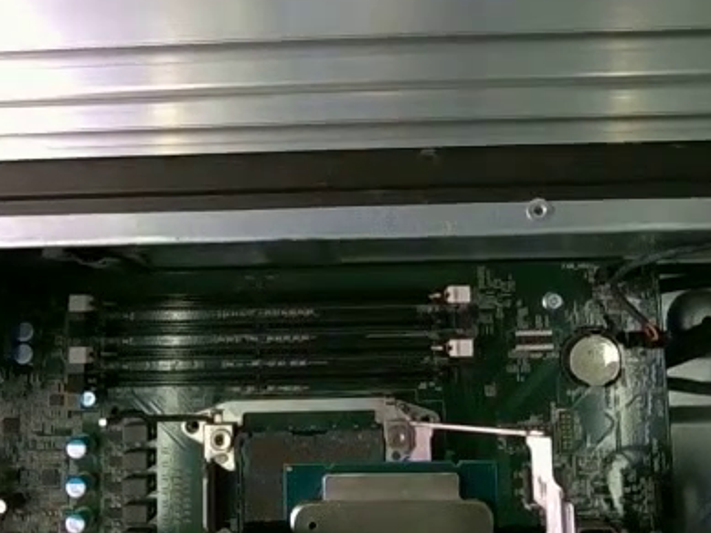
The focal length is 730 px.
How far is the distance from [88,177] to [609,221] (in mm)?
107

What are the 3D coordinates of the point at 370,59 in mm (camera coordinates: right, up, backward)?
(7, 96, -334)

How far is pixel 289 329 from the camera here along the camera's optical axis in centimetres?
29.4

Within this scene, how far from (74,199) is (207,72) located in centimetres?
20.2

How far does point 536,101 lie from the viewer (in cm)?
33.3

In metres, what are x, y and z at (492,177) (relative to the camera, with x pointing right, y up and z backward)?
(0.028, 0.018, -0.148)

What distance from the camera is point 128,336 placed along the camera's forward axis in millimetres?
293

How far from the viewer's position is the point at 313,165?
0.485ft

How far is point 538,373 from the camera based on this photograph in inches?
11.51

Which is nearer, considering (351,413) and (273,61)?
(351,413)

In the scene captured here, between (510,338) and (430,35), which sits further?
(430,35)

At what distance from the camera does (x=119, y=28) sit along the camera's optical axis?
0.336 metres

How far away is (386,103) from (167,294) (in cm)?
13.2

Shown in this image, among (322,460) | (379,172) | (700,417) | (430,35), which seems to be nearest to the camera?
(379,172)

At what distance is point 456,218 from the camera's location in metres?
0.148

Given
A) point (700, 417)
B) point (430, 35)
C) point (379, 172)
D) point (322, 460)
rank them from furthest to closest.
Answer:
point (430, 35) → point (700, 417) → point (322, 460) → point (379, 172)

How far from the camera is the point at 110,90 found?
1.096ft

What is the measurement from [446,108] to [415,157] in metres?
0.194

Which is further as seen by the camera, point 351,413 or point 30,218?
point 351,413

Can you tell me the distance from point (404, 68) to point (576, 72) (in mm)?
79

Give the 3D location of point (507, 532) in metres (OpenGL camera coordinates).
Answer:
(0.030, -0.053, -0.147)

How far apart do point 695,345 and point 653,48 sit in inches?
5.41

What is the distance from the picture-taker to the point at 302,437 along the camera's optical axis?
288 millimetres
